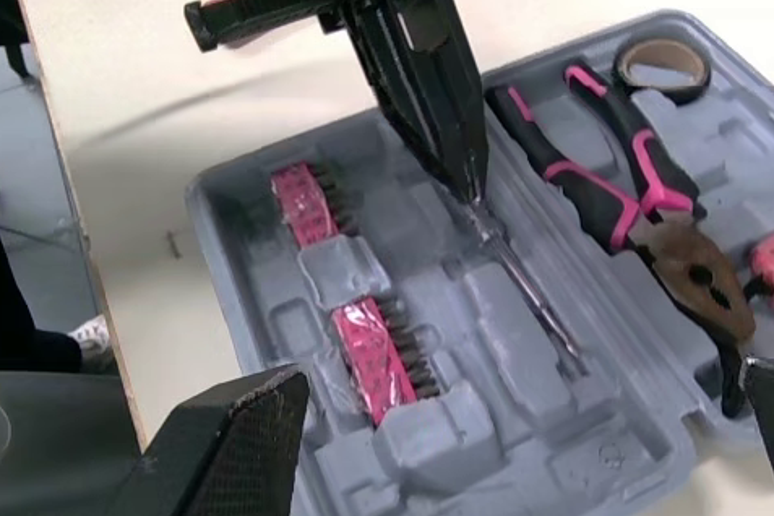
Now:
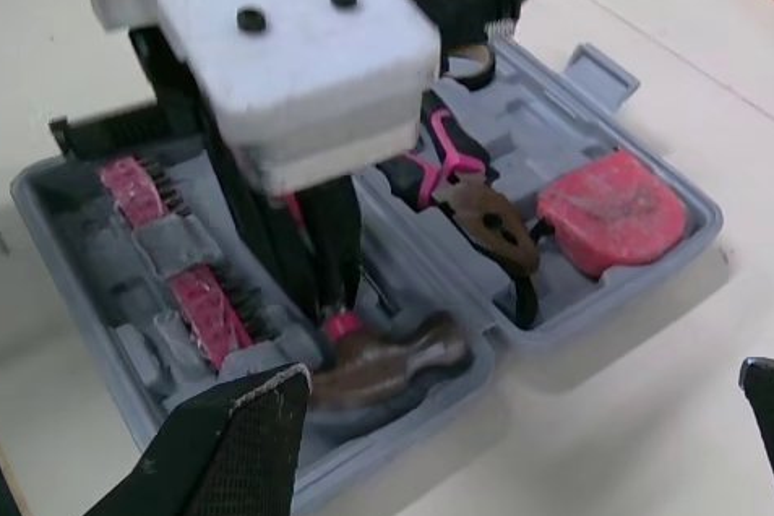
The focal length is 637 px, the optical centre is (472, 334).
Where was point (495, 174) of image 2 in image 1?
[702, 212]
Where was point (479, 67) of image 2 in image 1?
[690, 80]
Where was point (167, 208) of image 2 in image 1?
[336, 226]
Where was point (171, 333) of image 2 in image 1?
[331, 375]
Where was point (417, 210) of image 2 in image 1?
[611, 252]
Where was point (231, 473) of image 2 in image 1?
on the gripper
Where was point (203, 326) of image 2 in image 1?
[365, 371]
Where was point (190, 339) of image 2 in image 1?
[351, 385]
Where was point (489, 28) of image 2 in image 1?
moved
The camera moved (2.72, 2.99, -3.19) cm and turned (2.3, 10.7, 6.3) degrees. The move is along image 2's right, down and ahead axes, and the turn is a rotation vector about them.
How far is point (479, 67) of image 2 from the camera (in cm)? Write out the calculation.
In image 1: (690, 80)
Lens distortion: small
With the camera's turn undone = (690, 80) rotated by (-2.3, -10.7, -6.3) degrees = (536, 104)
Disparity in x = 536 - 479 = 57 px
Pixels from centre = 536 - 472 = 64 px
Depth = (focal length * move right - pixels from centre * move ahead) / disparity = (637 * 2.72 - 64 * (-3.19)) / 57 = (1732.64 - (-204.16)) / 57 = 1936.8 / 57 = 34.0 cm
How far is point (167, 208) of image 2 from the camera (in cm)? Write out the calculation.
In image 1: (336, 226)
Lens distortion: small
With the camera's turn undone = (336, 226) rotated by (-2.3, -10.7, -6.3) degrees = (196, 270)
Disparity in y = 270 - 208 = 62 px
Pixels from centre = 270 - 334 = -64 px
Depth = (focal length * move down - pixels from centre * move ahead) / disparity = (637 * 2.99 - (-64) * (-3.19)) / 62 = (1904.63 - 204.16) / 62 = 1700.47 / 62 = 27.4 cm
